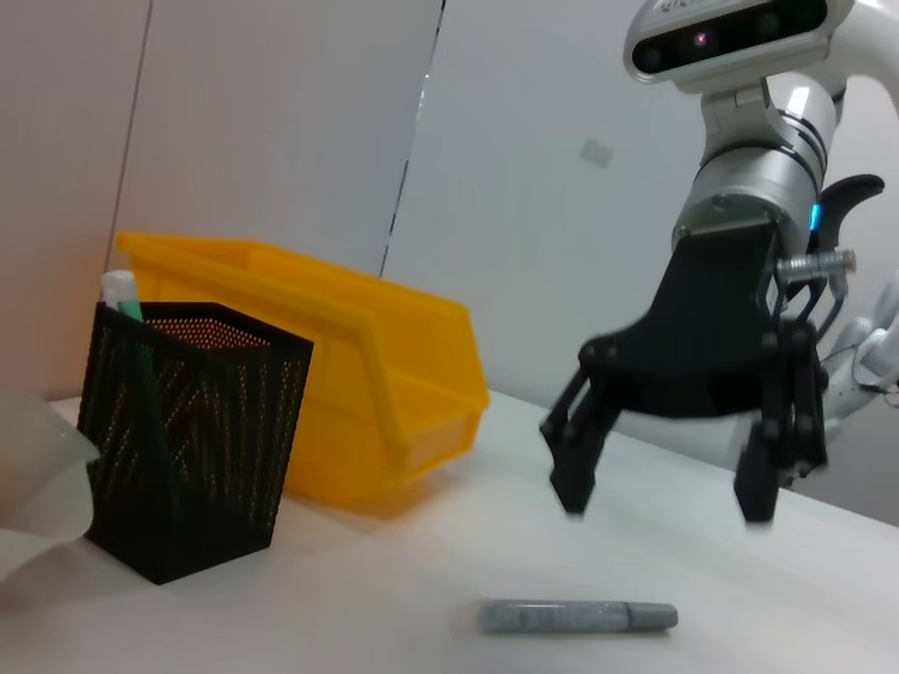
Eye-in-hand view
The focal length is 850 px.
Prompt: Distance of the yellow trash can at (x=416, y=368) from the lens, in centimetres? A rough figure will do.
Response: about 60 cm

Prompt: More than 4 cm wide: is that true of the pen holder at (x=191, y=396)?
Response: yes

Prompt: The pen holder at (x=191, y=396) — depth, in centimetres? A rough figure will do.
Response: about 36 cm

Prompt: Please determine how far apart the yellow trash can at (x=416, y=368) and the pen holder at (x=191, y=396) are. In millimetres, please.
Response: about 249 mm

